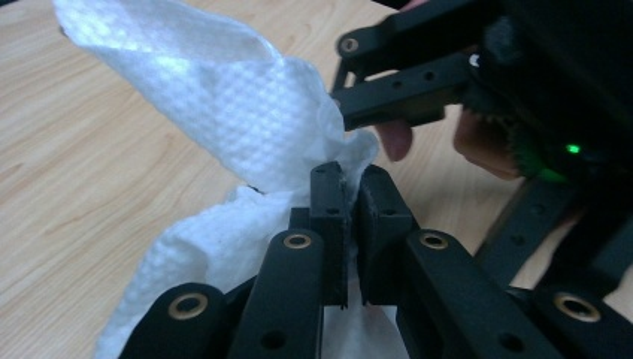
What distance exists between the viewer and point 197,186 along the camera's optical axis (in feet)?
0.720

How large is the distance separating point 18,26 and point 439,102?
389 millimetres

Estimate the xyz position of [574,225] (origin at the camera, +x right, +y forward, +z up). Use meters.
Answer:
(0.072, 0.090, -0.013)

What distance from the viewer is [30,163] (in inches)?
8.47

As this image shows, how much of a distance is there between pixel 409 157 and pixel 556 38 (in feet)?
0.590

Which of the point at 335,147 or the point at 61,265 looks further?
the point at 61,265

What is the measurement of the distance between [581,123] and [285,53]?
0.282 metres

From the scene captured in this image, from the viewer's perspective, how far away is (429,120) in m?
0.136

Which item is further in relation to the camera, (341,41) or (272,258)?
(341,41)

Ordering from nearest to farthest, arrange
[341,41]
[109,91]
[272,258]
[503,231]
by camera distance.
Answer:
[272,258] → [503,231] → [341,41] → [109,91]

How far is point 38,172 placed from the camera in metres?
0.212

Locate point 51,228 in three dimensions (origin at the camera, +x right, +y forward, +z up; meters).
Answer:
(-0.157, 0.191, -0.029)

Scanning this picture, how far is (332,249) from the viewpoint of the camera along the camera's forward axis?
0.253 feet

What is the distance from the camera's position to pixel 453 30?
104mm

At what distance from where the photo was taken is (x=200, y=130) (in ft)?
0.331

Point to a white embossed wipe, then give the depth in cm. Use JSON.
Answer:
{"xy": [224, 96], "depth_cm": 9.7}

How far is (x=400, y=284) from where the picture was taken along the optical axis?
0.077 metres

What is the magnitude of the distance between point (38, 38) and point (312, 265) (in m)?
0.373
